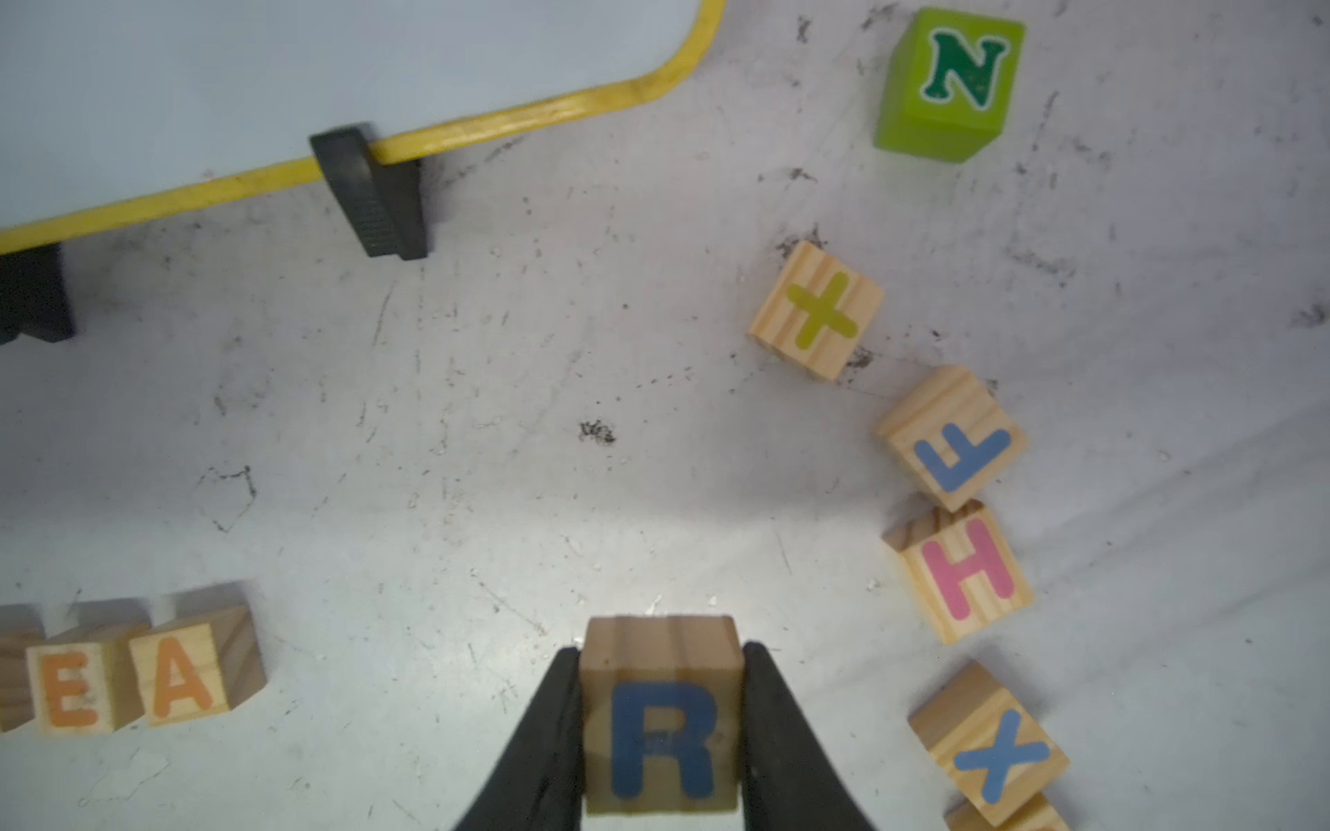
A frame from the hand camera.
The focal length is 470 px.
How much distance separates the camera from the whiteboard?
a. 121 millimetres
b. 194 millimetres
a
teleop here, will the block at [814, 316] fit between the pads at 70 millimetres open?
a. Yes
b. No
a
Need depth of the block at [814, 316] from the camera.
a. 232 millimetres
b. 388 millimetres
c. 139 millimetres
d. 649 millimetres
c
